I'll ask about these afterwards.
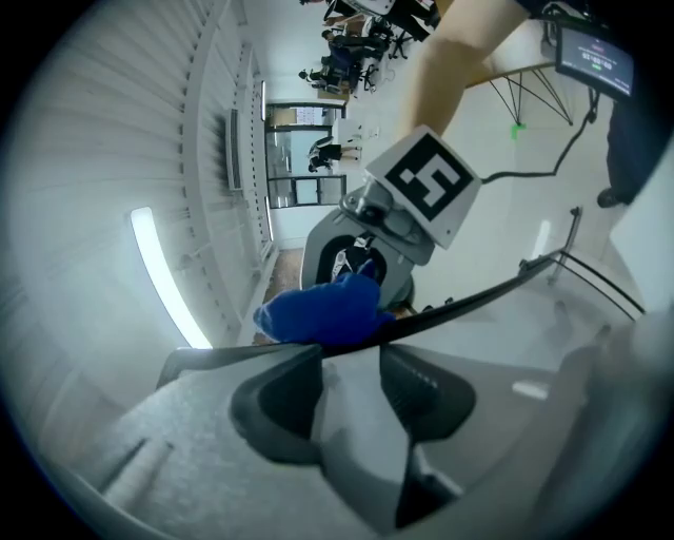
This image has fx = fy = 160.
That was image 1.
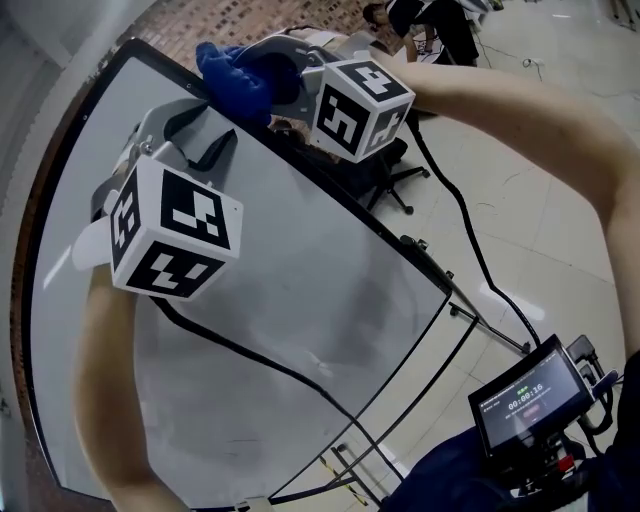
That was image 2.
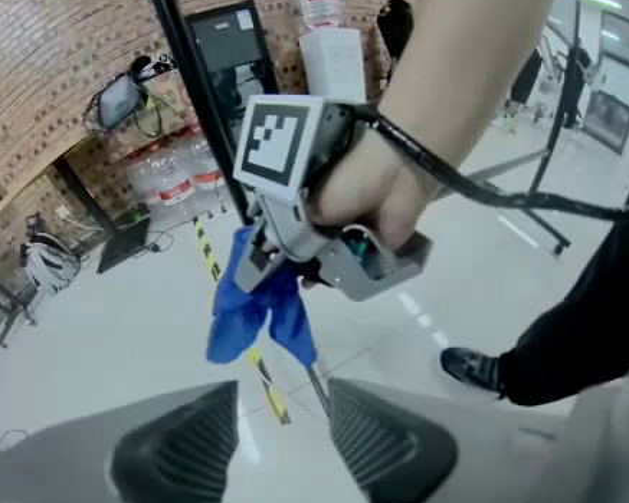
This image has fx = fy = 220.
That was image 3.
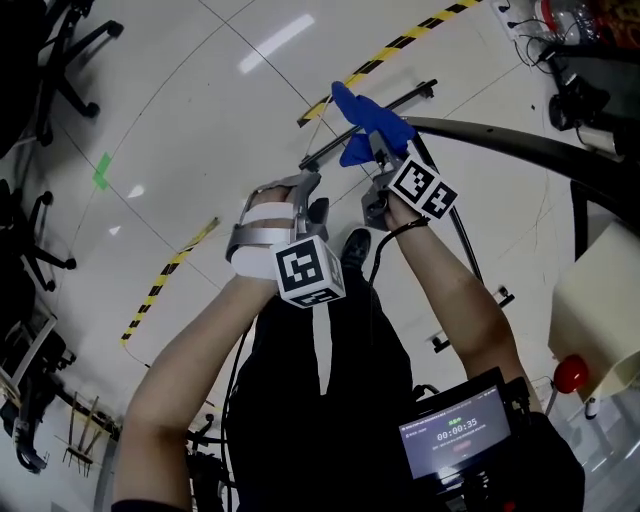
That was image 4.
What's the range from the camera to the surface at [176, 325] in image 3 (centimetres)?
It's roughly 68.3 centimeters from the lens.
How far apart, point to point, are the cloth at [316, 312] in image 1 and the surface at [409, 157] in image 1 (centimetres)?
Looks like 14.3 centimeters.
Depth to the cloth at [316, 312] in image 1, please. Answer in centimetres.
That's 11.2 centimeters.
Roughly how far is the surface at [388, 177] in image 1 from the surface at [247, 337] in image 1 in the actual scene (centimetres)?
approx 272.5 centimeters
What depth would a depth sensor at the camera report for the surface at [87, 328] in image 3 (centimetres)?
About 67.2 centimeters from the camera.
